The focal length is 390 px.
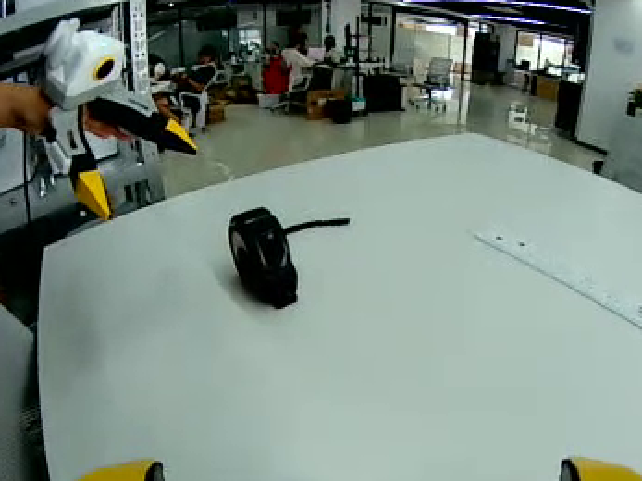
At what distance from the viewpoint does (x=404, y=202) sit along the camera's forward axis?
636 millimetres

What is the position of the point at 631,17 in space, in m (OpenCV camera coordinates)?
(3.778, -3.047, 3.195)

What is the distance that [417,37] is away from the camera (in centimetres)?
541.6

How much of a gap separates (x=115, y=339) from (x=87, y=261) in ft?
0.695

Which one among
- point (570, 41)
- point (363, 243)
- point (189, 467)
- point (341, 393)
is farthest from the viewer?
point (570, 41)

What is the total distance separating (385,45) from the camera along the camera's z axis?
5593 mm

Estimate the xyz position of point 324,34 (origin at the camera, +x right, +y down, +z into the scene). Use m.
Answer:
(-0.022, -3.321, 5.674)

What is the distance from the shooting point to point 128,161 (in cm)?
110.5

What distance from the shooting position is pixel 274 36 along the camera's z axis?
5792 mm

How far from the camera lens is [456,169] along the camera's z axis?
79.5 centimetres

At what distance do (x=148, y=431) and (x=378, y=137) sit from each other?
3.849 m

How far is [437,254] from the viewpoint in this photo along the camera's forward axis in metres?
0.486

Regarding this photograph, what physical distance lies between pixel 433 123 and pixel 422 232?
4444 millimetres

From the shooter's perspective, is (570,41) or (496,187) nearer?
(496,187)

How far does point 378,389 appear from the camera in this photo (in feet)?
0.988

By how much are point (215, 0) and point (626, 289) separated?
6.666 m

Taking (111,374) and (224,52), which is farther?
(224,52)

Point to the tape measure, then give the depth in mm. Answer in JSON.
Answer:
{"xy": [261, 256], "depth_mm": 387}
